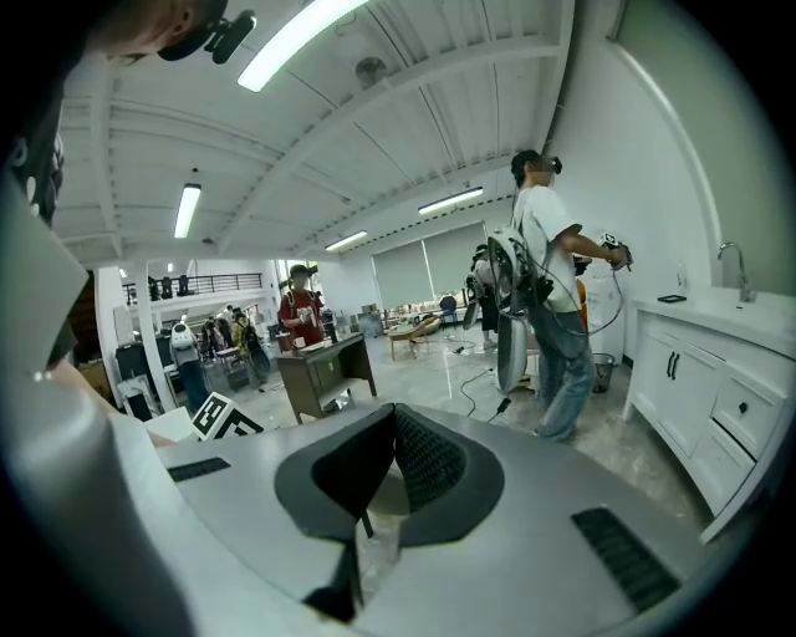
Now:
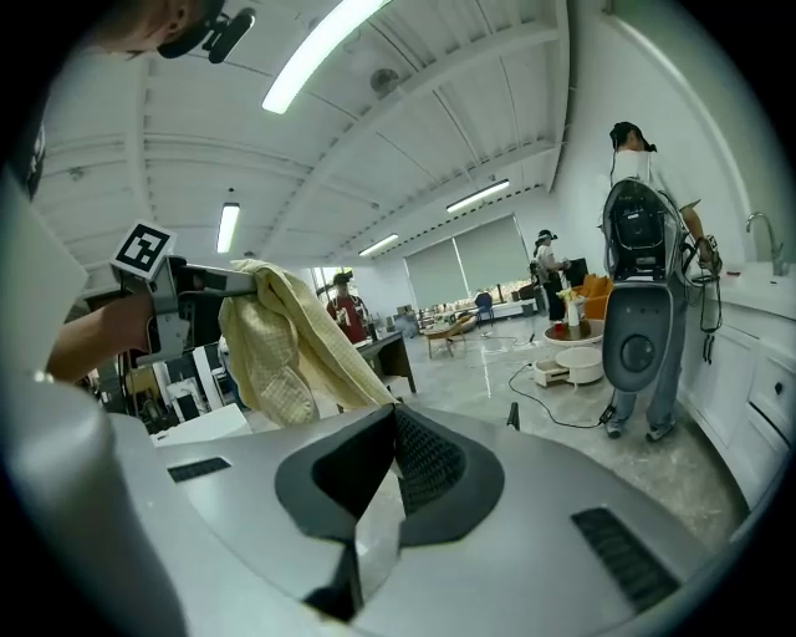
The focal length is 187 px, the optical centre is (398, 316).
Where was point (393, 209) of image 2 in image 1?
[364, 205]
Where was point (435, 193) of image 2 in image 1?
[409, 193]
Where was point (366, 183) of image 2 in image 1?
[338, 175]
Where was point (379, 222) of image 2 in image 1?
[349, 217]
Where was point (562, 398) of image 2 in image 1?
[523, 404]
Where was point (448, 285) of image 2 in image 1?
[414, 286]
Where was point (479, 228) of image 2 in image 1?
[449, 232]
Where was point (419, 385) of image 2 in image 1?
[380, 387]
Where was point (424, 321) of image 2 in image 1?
[389, 321]
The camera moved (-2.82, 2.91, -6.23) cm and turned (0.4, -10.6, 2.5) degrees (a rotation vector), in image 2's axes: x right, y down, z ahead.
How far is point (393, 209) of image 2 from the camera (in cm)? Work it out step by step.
Same point in image 1: (364, 205)
Lens distortion: too large to triangulate
Depth by eye ≈ 327.9 cm
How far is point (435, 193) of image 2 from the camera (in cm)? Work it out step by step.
Same point in image 1: (409, 193)
Lens distortion: too large to triangulate
Depth by eye ≈ 282.5 cm
